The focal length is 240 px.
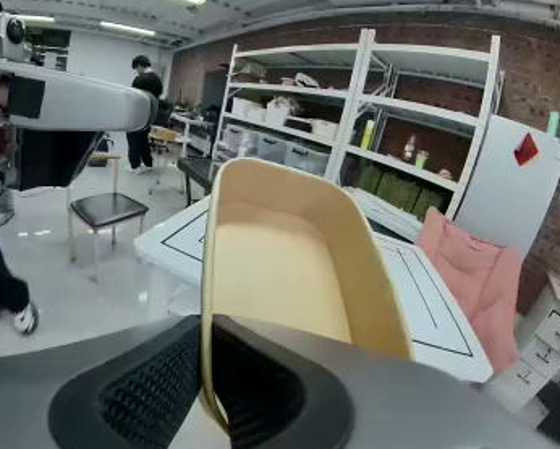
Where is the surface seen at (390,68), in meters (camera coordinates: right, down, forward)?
(1.236, -1.533, 2.266)

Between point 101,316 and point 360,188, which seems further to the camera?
point 360,188

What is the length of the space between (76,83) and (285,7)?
4.625 metres

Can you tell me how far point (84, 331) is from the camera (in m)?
1.009

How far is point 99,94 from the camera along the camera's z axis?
0.090 meters

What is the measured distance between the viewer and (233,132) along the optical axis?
9.611 ft

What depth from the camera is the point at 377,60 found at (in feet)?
6.937

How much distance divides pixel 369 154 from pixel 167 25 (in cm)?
570.4

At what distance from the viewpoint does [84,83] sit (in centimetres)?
8.3

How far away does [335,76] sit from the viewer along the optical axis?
2768 millimetres

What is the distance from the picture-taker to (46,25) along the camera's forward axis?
9.143ft

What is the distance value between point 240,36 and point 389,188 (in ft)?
13.299

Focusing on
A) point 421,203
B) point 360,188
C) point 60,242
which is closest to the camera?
point 60,242

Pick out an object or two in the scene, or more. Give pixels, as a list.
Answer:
- container [300, 268]
- table [437, 302]

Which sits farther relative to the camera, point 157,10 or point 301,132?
point 157,10

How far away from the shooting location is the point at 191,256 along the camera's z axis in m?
0.499

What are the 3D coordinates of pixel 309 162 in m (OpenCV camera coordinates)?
(0.297, -0.575, 2.337)

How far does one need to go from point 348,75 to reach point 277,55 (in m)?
0.912
